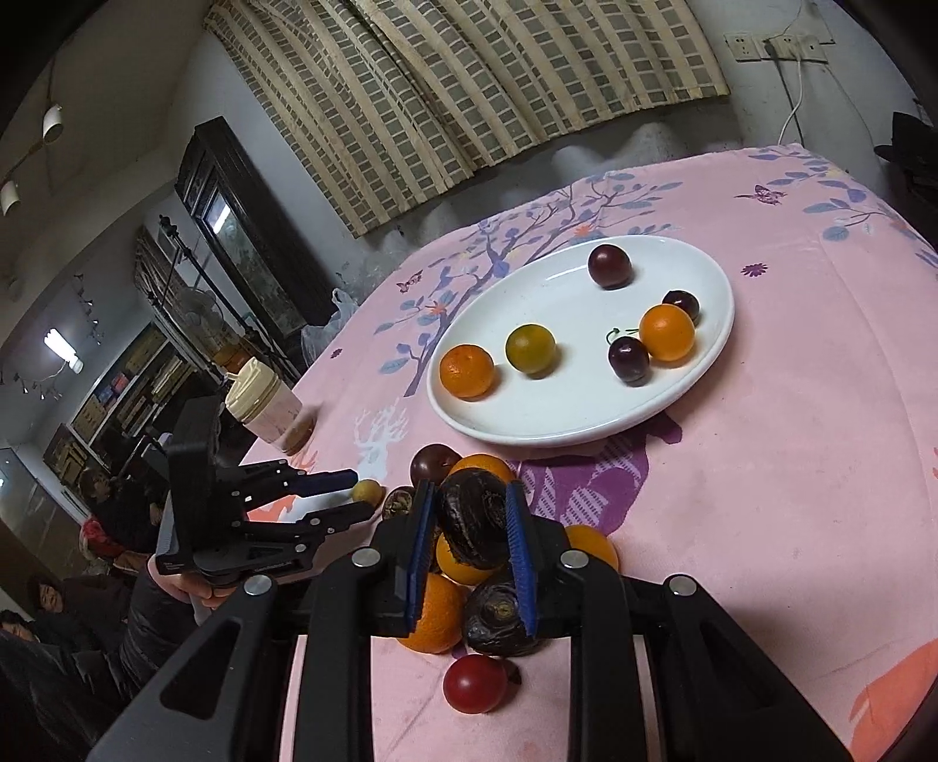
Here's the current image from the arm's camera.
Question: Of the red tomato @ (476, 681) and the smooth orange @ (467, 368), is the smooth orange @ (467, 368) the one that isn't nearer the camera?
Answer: yes

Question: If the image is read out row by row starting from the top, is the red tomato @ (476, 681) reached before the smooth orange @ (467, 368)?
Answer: no

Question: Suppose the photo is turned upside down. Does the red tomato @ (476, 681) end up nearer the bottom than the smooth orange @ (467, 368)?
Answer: no

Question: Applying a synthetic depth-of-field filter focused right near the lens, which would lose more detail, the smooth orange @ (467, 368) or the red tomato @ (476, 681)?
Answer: the smooth orange

